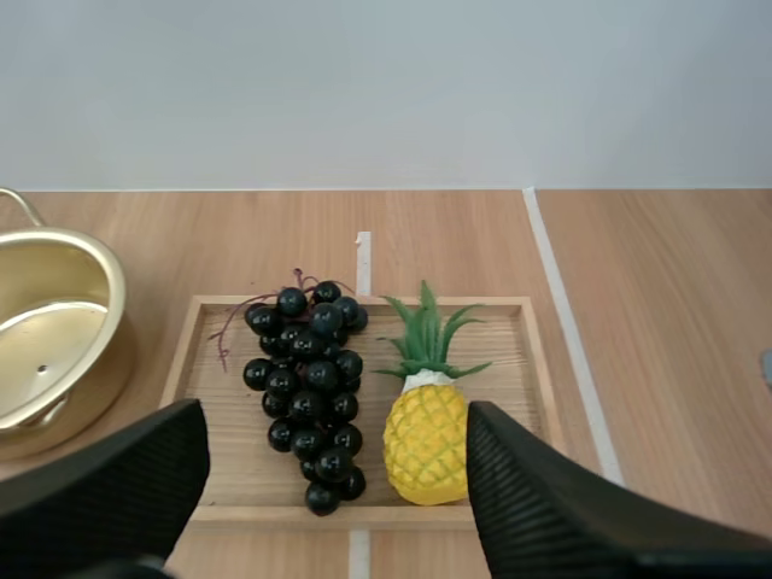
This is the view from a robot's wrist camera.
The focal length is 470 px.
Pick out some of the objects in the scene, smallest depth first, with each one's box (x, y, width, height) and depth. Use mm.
1. yellow toy pineapple: [378, 282, 112, 223]; 256 mm
2. black grape bunch: [242, 269, 126, 247]; 286 mm
3. wooden tray: [160, 297, 405, 233]; 293 mm
4. gold metal pot: [0, 188, 135, 272]; 353 mm

